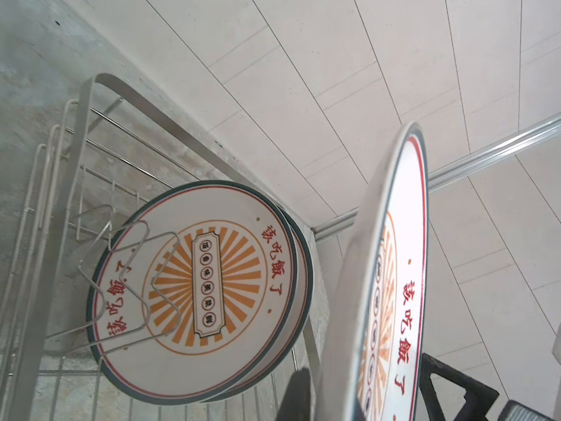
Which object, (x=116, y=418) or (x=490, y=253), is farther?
(x=490, y=253)

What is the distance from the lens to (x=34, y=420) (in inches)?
9.90

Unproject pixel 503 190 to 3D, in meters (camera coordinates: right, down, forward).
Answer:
(0.548, -0.045, 0.767)

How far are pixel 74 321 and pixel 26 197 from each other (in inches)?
4.05

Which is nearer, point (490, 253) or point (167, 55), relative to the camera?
point (167, 55)

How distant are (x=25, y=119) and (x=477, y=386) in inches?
17.93

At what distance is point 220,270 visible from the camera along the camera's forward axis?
31.2 cm

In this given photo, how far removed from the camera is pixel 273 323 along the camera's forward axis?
0.938ft

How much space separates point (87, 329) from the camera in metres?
0.301

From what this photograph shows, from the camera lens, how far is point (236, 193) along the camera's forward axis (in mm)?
331

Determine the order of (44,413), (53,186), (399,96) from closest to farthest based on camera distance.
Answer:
(44,413), (53,186), (399,96)

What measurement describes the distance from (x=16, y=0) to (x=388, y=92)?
0.544 m

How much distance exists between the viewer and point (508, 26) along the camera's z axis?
1.750 feet

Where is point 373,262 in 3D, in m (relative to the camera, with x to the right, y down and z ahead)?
(0.023, 0.012, 0.082)

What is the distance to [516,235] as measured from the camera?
2.378 feet

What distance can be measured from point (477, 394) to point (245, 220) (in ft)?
0.818

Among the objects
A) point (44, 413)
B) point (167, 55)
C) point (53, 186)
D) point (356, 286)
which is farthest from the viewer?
point (167, 55)

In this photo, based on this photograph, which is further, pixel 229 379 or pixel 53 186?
pixel 53 186

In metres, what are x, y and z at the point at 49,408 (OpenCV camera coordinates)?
(-0.159, 0.129, 0.261)

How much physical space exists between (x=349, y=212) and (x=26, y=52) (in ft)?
2.386

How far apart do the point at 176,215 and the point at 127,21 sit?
0.326 m

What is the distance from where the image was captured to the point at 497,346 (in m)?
0.683

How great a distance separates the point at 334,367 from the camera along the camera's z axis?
7.3 centimetres
